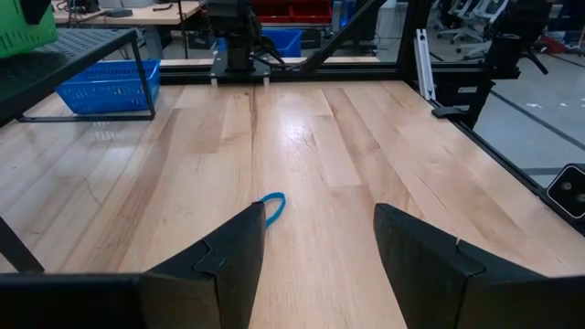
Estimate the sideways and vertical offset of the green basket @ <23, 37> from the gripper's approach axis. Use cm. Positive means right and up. (-26.9, 7.7)
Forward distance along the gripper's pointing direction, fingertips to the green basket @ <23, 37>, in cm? 20.7
